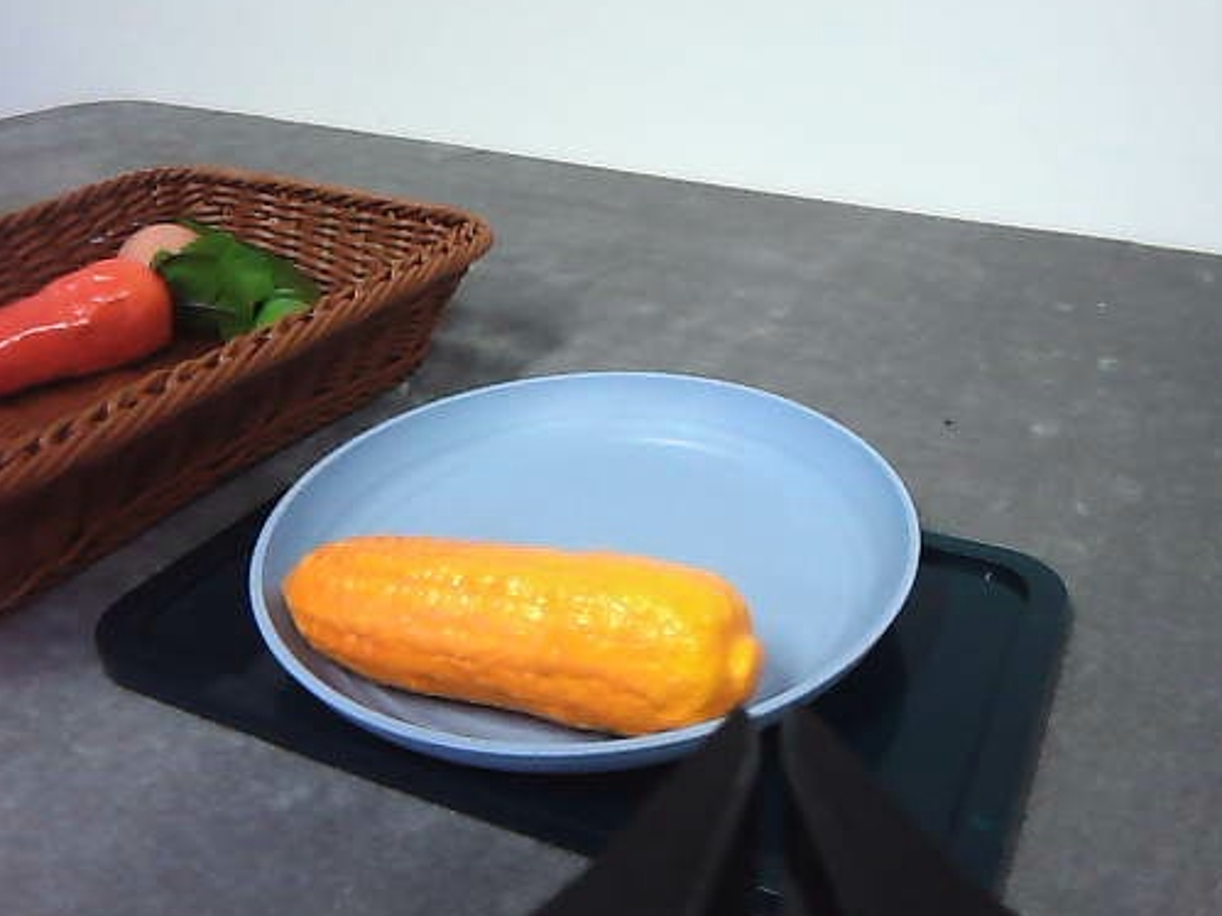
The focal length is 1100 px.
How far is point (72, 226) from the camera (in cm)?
49.0
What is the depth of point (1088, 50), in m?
0.651
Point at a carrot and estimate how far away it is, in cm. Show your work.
Position in the image: (99, 317)
Endpoints: (46, 286), (73, 376)
Span in pixels = √((73 - 46)² + (376 - 286)²) = 94 px
Real span ≈ 3.6 cm
Distance from the camera = focal length · real span / span in pixels = 1100 · 3.6 / 94 = 42.1 cm
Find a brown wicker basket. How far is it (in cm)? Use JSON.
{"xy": [77, 464], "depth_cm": 31.2}
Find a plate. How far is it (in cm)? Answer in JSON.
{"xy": [721, 476], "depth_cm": 40.8}
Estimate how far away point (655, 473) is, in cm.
41.1
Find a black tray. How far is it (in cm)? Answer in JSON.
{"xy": [944, 709], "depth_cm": 31.5}
